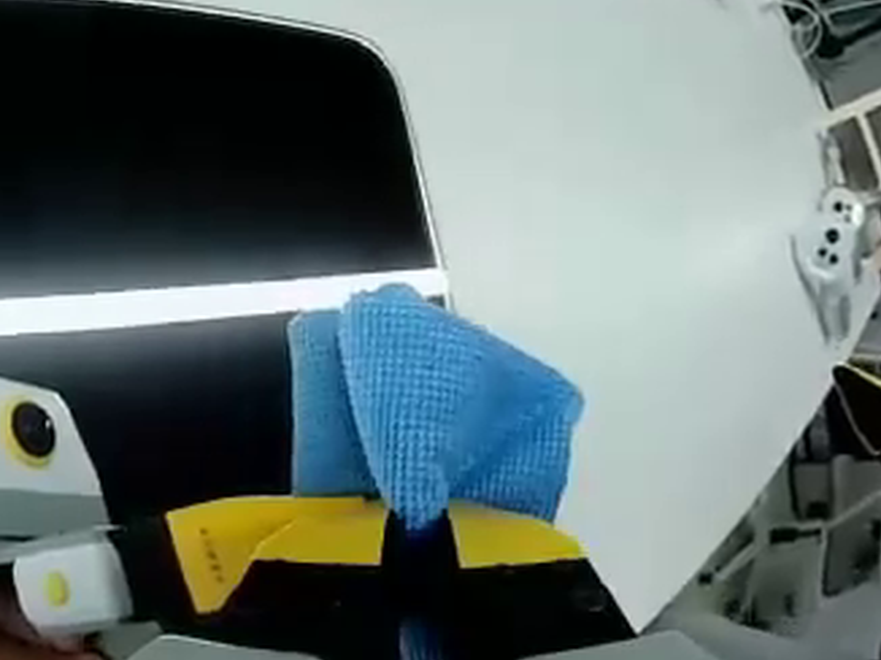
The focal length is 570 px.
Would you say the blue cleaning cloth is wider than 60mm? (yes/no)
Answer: no
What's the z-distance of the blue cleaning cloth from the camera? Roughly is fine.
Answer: 117mm, roughly.
